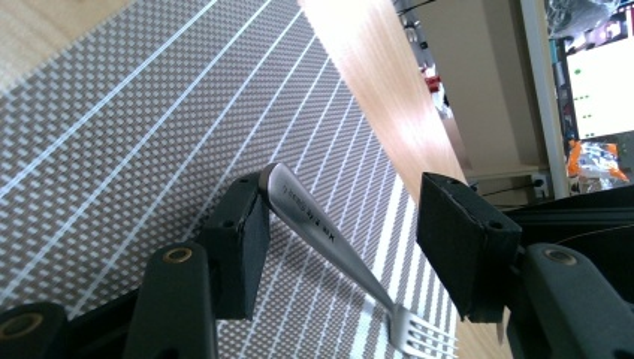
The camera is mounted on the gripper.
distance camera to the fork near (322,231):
99 millimetres
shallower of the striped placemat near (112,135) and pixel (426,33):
The striped placemat near (112,135)
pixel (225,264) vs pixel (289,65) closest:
Pixel (225,264)
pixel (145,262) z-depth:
84 millimetres
